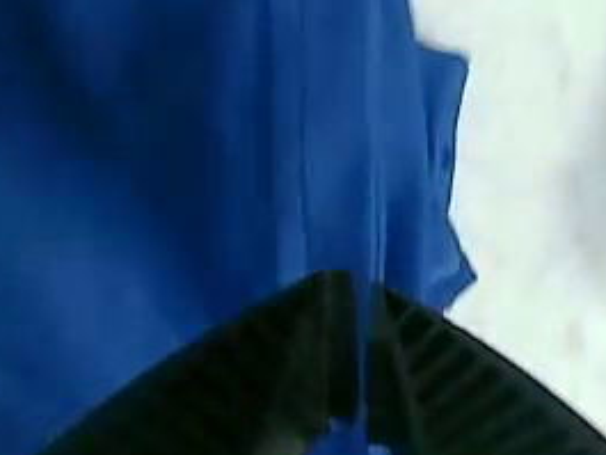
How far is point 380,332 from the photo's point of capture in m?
0.128

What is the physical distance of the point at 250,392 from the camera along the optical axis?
4.46 inches

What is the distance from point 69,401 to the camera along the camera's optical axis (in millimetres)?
204

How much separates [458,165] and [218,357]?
0.371 feet

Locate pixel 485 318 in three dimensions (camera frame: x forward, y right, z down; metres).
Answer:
(0.220, 0.039, 0.019)

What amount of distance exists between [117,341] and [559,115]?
10.3 centimetres

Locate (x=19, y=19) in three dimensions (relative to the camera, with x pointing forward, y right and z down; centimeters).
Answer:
(20.4, -5.5, -4.1)

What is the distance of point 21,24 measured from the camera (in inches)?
8.04

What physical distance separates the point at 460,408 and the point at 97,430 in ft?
0.122

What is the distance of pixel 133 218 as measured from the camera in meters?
0.202

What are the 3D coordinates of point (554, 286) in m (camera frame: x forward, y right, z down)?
(0.219, 0.053, 0.013)

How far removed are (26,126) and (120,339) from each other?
0.046 meters

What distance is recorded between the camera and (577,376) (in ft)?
0.719

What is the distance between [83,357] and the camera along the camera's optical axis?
20.3cm

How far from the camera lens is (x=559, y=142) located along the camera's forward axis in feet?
0.722

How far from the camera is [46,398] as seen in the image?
0.204 m
